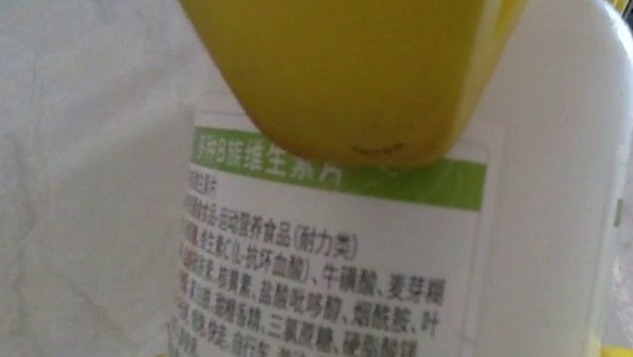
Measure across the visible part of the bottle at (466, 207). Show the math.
Actual size ≈ 4.9 cm
Endpoints: (190, 174), (616, 225)
Size in the image = √((616 − 190)² + (225 − 174)²) = 429 px
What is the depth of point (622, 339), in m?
0.248
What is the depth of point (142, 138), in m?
0.348
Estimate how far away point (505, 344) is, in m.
0.053
